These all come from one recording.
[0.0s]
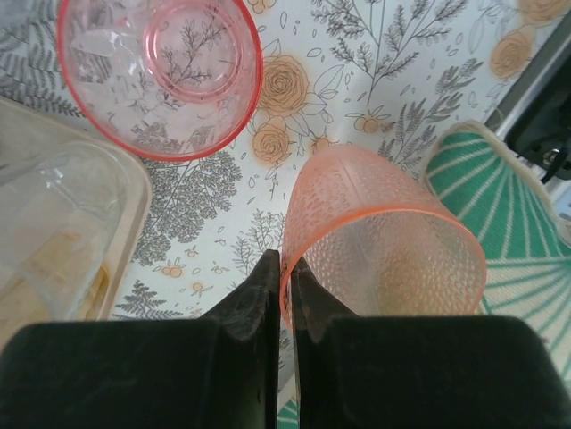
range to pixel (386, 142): 26.1 centimetres
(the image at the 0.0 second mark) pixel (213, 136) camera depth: 16.7 centimetres
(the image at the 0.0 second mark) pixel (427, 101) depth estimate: 24.8 centimetres
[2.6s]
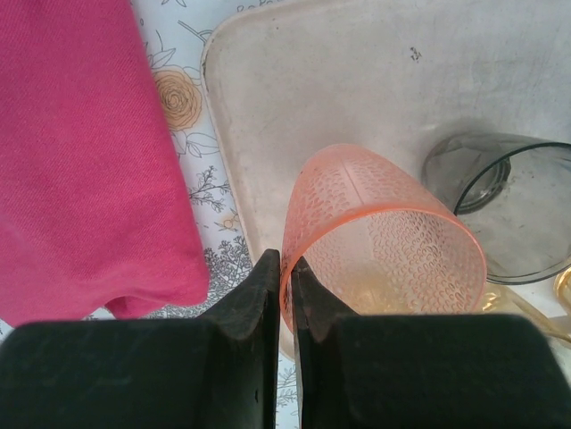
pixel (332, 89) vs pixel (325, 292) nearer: Pixel (325, 292)
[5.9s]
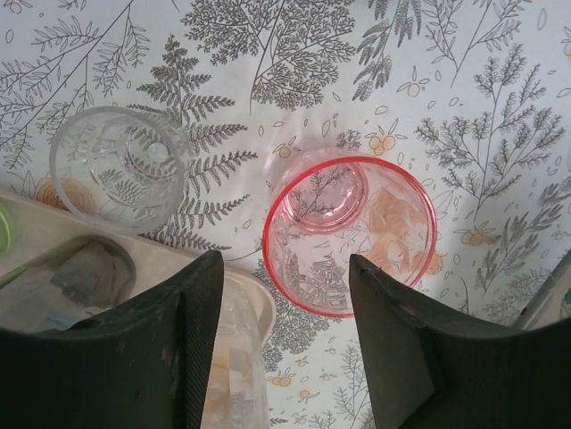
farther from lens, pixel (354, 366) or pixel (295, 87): Pixel (354, 366)
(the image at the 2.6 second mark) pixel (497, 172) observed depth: 23.0 centimetres
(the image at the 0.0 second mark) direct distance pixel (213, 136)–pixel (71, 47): 6.7 centimetres
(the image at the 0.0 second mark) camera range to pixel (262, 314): 8.1 centimetres
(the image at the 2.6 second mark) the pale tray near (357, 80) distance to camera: 21.5 centimetres
